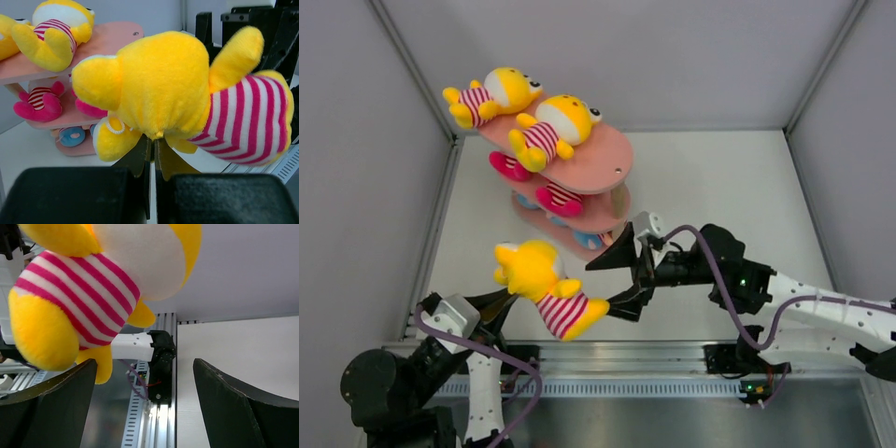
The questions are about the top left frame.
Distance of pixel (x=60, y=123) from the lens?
48.9 centimetres.
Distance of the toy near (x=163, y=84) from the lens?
11.4 centimetres.
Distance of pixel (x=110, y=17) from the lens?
81.6 centimetres.
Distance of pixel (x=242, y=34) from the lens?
12.3 centimetres.
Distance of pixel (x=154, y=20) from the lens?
96.9 centimetres.
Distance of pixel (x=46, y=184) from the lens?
3.3 centimetres.
